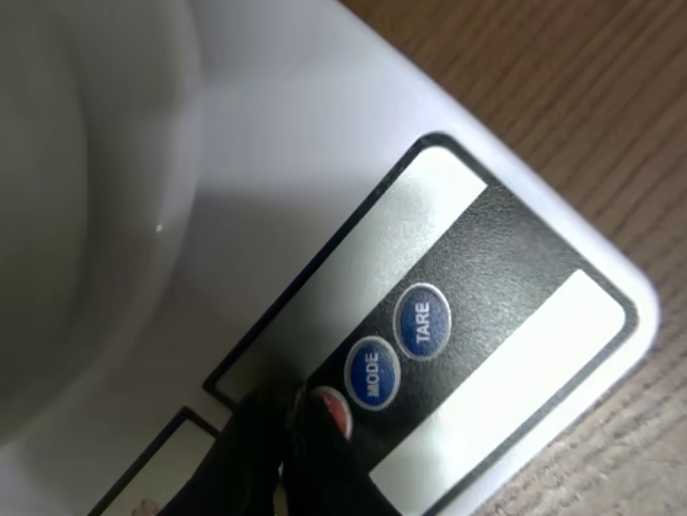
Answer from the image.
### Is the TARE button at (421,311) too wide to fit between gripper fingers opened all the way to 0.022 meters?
no

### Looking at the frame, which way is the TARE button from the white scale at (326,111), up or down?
down

